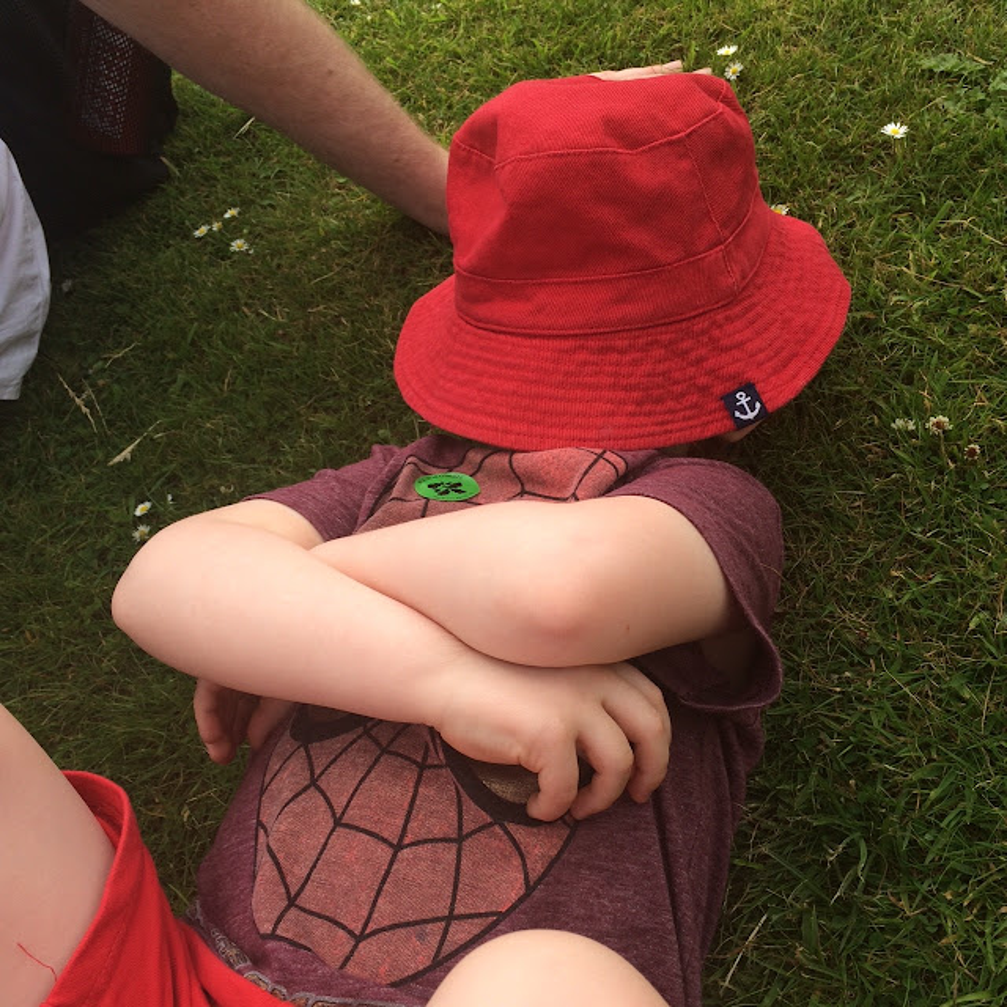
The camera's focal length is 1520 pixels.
Q: How far apart, point to point, are the green round badge near (446, 486) and the t-shirt sleeve near (741, 568)? Use meters.
A: Best guess: 0.184 m.
Q: Find the real distance, not the image one, between the red bucket hat near (616, 272) and the hat crown near (603, 203). Use meters.
A: They're about 0.038 m apart.
Q: Estimate how far from the lens the t-shirt sleeve near (741, 568) is. Use meters.
A: 0.798 m or so.
Q: how far away is the green round badge near (446, 486) from the camera in this shot
Use meters.
A: About 0.881 m.
Q: Is point (918, 501) at a shallower depth than the hat crown near (603, 203)? True or false?
A: false
Q: Say the depth of the red bucket hat near (616, 272). Use meters.
A: Looks like 0.839 m.
Q: What's the depth of point (263, 859) in this frame? Use meters.
A: Point (263, 859) sits about 0.825 m away.
Q: Give the depth of point (189, 0) relative to the camera. Use meters.
A: Estimated at 1.042 m.
